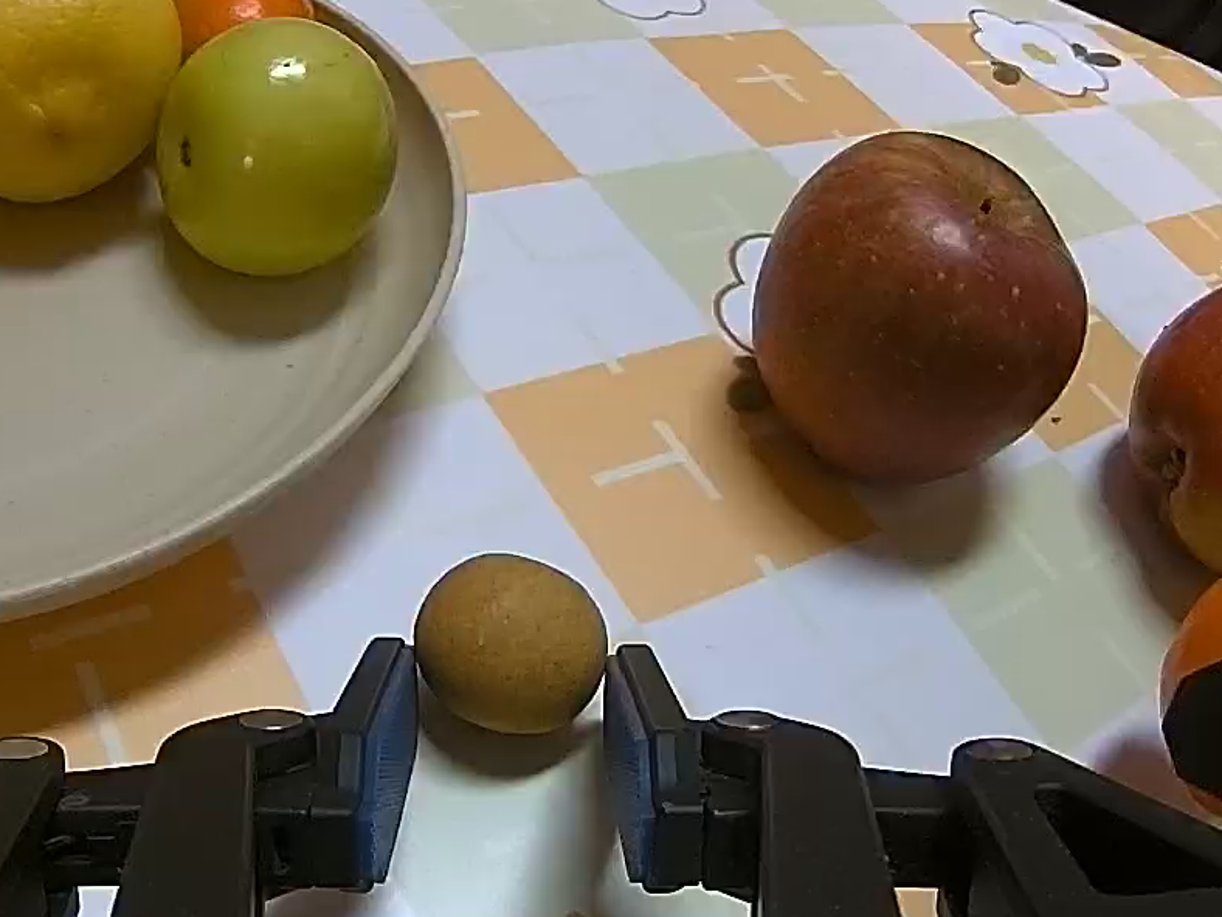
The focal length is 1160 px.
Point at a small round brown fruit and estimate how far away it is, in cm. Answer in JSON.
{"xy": [504, 632], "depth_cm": 14.7}
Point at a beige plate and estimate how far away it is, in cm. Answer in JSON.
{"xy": [22, 407], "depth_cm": 19.2}
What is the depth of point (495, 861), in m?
0.157
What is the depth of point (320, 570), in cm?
18.6
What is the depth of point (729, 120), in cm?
30.1
